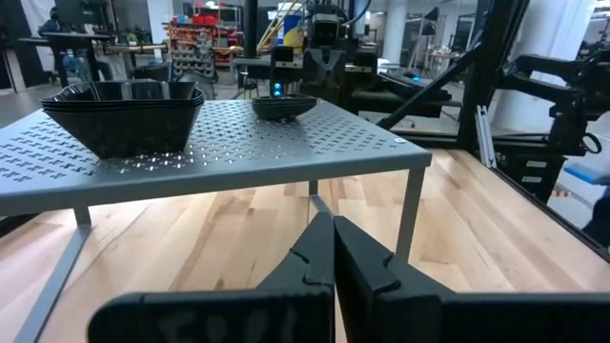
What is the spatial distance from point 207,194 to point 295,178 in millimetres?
308

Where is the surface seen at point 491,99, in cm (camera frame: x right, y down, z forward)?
(45.4, -18.5, 75.6)

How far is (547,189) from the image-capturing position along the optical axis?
2.700ft

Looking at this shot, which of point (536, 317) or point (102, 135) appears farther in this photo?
point (102, 135)

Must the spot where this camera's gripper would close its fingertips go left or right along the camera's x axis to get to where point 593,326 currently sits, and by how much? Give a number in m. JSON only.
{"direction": "right", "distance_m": 0.025}

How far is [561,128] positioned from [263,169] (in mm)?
865

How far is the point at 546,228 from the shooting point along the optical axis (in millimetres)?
427

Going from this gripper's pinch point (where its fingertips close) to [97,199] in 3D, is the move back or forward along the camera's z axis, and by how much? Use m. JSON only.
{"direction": "forward", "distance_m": 0.074}

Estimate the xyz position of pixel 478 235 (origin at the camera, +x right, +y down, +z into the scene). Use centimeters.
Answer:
(22.7, 8.1, 40.6)

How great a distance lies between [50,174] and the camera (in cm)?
19.3

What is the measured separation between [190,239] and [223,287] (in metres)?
0.099

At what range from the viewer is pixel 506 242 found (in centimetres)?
39.6

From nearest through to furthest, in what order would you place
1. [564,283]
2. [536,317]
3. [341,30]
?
1. [536,317]
2. [564,283]
3. [341,30]

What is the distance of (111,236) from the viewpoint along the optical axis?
385 mm

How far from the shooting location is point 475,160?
0.684 metres

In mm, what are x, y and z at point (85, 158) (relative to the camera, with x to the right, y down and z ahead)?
(-160, -12, 220)

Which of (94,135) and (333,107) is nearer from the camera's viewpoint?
(94,135)

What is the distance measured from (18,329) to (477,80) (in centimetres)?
89.2

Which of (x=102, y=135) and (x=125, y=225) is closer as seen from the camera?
(x=102, y=135)

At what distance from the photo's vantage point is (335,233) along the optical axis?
88 millimetres

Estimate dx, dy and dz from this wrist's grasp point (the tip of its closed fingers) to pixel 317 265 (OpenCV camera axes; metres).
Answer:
(-0.008, 0.001, -0.041)

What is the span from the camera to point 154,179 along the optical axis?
0.192m

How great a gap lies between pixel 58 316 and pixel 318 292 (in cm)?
35.7

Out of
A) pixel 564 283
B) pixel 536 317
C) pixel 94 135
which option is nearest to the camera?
pixel 536 317

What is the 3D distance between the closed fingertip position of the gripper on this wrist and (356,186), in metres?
0.423

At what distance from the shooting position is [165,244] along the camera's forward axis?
37.6cm

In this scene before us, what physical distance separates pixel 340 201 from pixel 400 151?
0.236 metres
